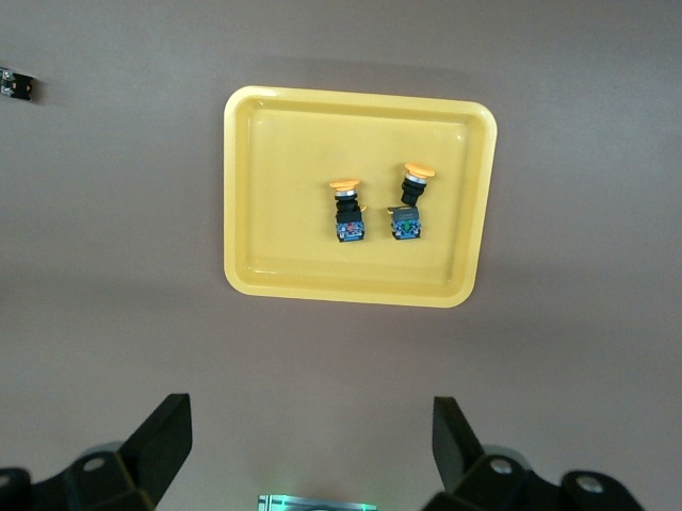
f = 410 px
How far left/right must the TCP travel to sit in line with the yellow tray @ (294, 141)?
With respect to the gripper tips, the lateral displacement of the yellow tray @ (294, 141) is 4.9 cm to the left.

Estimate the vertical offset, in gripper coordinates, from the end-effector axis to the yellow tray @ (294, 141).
The gripper's vertical error to the yellow tray @ (294, 141), expressed in its own frame, is 16.6 cm up.

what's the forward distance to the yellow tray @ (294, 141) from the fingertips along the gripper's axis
In the gripper's forward direction, the gap from the tips to the yellow tray @ (294, 141) measures 38.9 cm.

